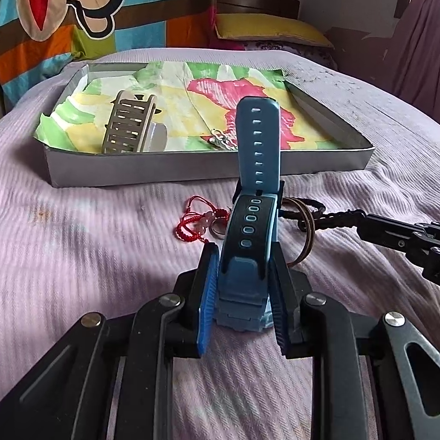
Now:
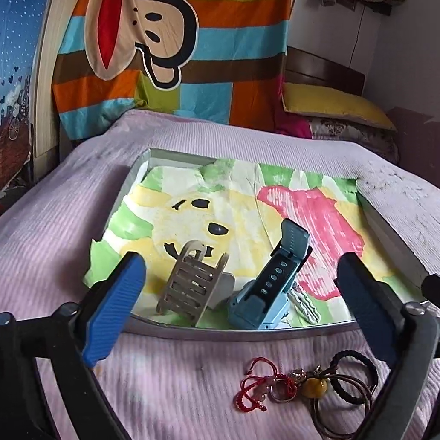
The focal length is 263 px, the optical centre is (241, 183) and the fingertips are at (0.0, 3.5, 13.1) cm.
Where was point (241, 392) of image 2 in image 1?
[181, 224]
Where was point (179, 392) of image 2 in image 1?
[121, 227]
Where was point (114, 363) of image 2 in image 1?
[60, 206]
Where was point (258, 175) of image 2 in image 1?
[186, 72]
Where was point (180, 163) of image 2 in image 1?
[115, 72]
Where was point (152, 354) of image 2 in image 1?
[96, 199]
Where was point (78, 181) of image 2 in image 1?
[27, 102]
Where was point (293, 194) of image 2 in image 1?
[221, 84]
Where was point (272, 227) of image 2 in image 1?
[202, 107]
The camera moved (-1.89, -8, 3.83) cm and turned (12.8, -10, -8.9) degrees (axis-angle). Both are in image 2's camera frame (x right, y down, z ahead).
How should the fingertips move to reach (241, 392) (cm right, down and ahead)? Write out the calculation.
In image 1: (181, 224)
Lens distortion: too large to triangulate
Depth ≈ 14.0 cm
Right of the camera ≈ 0.0 cm
Down from the camera ≈ 14.5 cm
From the fingertips = (right, down, depth) - fingertips = (0.0, 14.5, 14.0) - (0.0, 3.5, 13.1) = (0.0, 11.0, 0.9) cm
Between the fingers? no
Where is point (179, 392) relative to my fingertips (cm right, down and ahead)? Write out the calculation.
In image 1: (121, 227)
Lens distortion: too large to triangulate
Depth ≈ 12.6 cm
Right of the camera ≈ -4.0 cm
Down from the camera ≈ 13.4 cm
From the fingertips = (right, down, depth) - fingertips = (-4.0, 13.4, 12.6) - (0.0, 3.5, 13.1) = (-4.0, 9.9, -0.5) cm
Between the fingers? no
